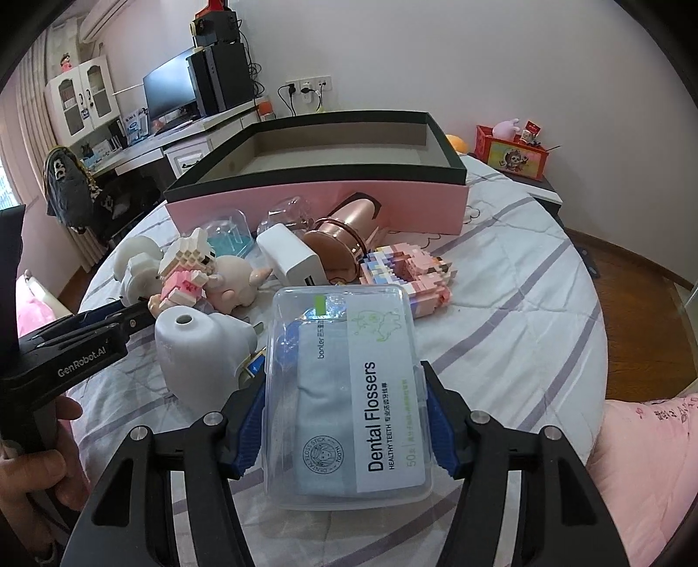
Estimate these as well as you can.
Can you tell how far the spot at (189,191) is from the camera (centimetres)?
20.7 centimetres
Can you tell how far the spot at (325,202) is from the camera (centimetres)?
20.1 centimetres
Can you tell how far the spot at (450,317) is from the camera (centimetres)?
15.4 centimetres
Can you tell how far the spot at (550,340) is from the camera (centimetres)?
13.3 centimetres
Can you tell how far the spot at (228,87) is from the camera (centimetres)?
87.9 centimetres
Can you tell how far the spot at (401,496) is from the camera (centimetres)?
7.0 centimetres
